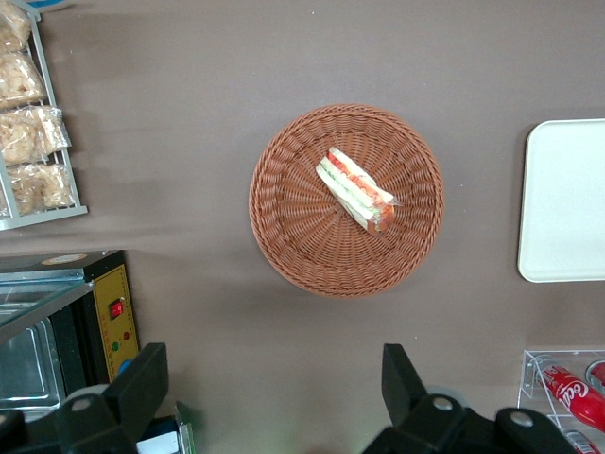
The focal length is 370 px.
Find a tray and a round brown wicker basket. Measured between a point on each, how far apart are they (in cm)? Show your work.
Tray: at (561, 240), depth ≈ 61.1 cm
Round brown wicker basket: at (312, 241), depth ≈ 60.4 cm
Difference in the image plane ≈ 41.9 cm
Depth difference = 61.1 − 60.4 = 0.7 cm
Total distance = √(difference in the image plane² + depth difference²) = √(41.9² + 0.7²) = 41.9 cm
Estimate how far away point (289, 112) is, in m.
0.582
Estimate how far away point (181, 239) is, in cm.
62.1
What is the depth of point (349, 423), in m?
0.679
